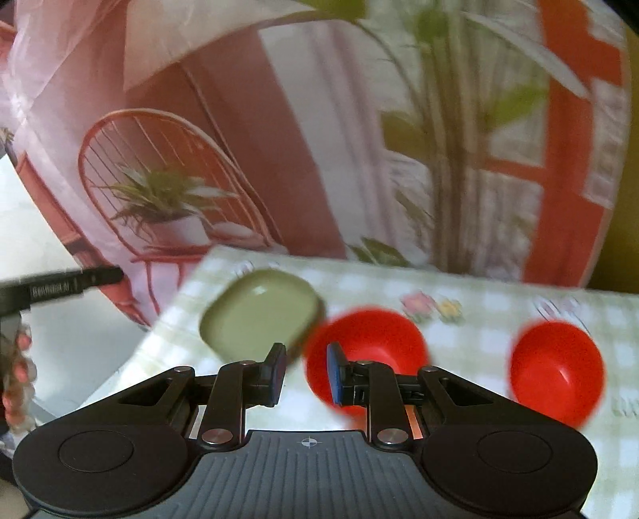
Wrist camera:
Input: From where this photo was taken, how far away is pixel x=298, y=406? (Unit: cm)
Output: 30.4 cm
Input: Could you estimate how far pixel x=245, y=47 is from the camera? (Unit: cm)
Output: 24.7 cm
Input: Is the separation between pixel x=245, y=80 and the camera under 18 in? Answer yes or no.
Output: Yes
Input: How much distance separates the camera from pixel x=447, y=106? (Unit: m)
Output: 0.240 m
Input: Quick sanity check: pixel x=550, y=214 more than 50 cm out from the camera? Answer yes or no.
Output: No
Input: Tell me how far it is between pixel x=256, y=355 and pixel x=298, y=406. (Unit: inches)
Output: 3.5 in
